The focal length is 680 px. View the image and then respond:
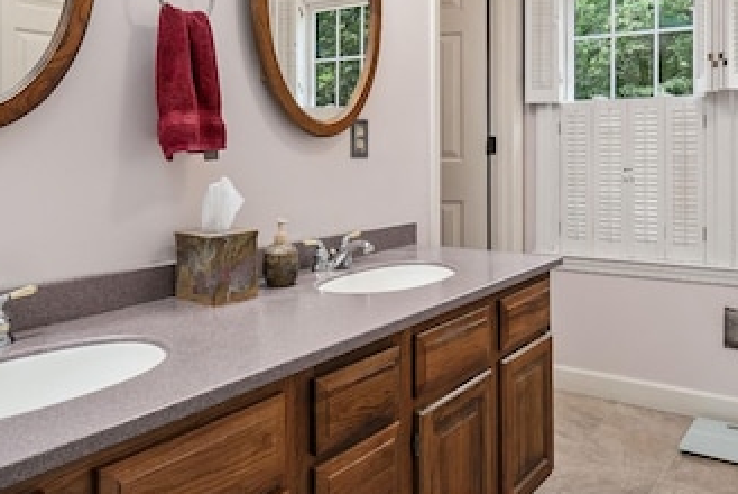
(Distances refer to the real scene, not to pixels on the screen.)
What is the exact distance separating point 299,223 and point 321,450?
86 centimetres

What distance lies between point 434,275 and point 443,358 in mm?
445

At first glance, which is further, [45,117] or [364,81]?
[364,81]

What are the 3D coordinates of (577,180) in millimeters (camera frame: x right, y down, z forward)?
(1012, -321, 3187)

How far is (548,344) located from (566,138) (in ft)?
4.48

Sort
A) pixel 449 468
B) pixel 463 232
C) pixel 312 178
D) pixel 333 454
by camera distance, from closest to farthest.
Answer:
pixel 333 454 → pixel 449 468 → pixel 312 178 → pixel 463 232

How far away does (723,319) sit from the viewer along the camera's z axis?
9.41ft

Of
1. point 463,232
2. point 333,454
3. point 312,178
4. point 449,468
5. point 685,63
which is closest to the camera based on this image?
point 333,454

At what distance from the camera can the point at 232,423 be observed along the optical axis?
1.15 metres

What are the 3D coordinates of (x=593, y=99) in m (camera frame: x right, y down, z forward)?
(1.07, -0.70, 3.10)

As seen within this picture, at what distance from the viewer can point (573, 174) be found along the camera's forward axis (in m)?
3.20

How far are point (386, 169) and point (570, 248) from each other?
4.23 feet

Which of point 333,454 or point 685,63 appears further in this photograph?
point 685,63

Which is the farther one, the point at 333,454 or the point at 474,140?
the point at 474,140

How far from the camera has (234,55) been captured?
5.99ft

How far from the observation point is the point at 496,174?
329 centimetres

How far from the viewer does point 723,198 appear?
2.79 metres

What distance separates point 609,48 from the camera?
3067 mm

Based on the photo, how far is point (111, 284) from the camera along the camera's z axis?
1574 mm

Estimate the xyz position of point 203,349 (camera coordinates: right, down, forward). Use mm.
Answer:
(-296, 179, 1294)

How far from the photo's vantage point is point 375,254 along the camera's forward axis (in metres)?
2.29

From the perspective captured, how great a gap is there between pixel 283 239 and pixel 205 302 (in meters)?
0.30

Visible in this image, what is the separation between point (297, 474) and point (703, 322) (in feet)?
7.46
